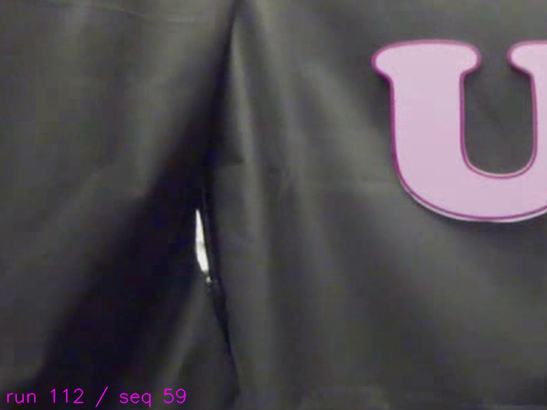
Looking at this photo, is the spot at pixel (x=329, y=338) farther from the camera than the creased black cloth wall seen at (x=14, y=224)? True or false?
true

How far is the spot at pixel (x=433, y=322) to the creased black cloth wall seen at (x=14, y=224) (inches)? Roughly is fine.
16 inches

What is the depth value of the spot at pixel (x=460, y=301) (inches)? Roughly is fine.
17 inches

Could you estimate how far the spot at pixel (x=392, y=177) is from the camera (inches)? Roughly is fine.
18 inches

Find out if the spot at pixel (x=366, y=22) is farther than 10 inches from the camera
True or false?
true

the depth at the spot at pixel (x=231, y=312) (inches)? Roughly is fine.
19 inches

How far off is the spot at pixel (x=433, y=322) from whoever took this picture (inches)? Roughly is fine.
17 inches

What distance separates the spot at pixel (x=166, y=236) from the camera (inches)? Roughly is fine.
17 inches

